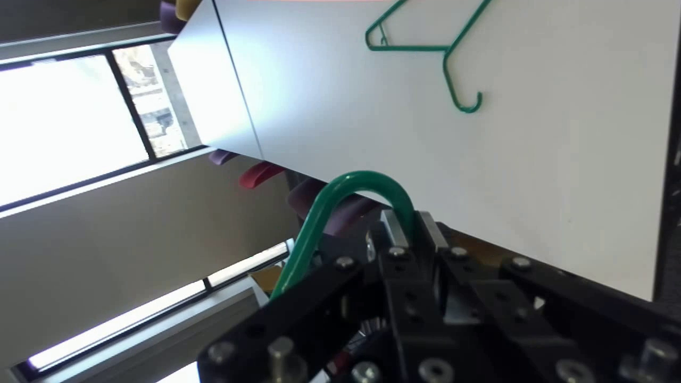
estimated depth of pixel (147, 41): 304cm
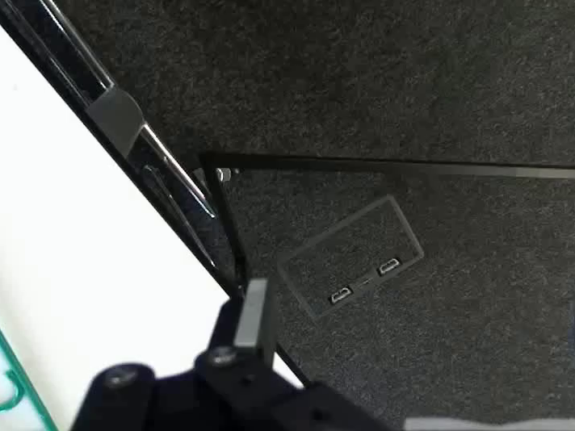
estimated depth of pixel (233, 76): 122cm
